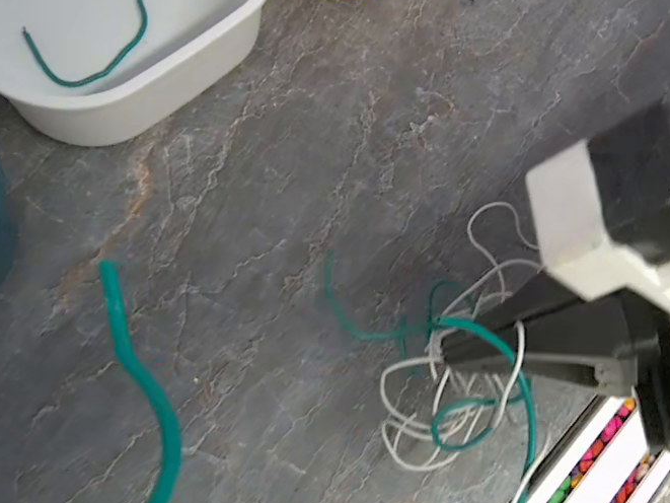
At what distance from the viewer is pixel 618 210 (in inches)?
6.19

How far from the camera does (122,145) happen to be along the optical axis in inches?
16.71

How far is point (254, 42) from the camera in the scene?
0.46 m

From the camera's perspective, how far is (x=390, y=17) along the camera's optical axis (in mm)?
471

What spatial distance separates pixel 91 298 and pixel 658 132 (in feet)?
1.04

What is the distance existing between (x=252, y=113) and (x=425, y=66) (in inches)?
4.59

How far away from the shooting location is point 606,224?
0.16 m

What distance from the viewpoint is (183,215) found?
1.359ft

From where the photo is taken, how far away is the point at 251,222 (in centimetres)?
41.7

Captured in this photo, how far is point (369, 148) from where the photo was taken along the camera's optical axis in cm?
43.9

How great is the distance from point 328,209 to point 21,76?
17.6 centimetres

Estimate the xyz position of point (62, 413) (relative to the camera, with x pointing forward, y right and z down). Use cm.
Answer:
(37.7, -12.9, 7.6)

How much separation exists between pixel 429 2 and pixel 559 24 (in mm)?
98

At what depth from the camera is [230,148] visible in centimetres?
43.0

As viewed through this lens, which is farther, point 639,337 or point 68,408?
point 68,408

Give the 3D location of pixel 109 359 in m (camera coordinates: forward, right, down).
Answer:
(0.387, -0.110, 0.053)

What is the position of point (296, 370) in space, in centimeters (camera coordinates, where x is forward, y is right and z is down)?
(39.2, -1.7, 6.2)

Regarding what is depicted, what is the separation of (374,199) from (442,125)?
0.07m

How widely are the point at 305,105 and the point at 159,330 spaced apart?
153 mm
